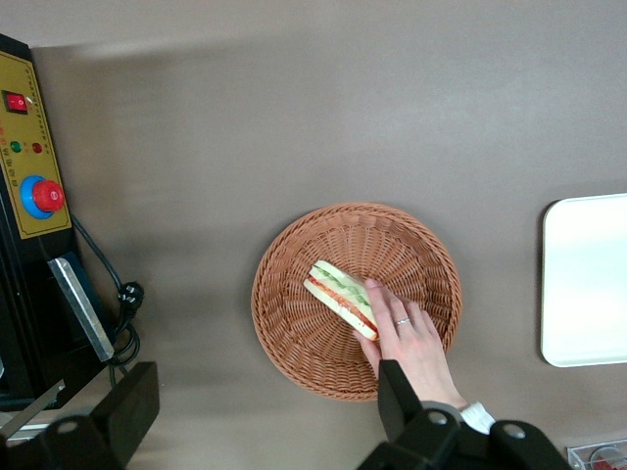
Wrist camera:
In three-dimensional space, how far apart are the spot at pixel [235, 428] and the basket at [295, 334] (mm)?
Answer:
Just about 209 mm.
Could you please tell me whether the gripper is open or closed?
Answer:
It is open.
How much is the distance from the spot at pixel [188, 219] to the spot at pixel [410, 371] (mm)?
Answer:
Around 377 mm, point to point.
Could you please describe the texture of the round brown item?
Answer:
It has a woven, wicker-like texture.
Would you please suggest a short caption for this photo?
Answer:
Hand with a sandwich in a basket
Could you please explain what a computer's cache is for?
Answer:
A cache keeps frequently used data close at hand so that it can be accessed more quickly.
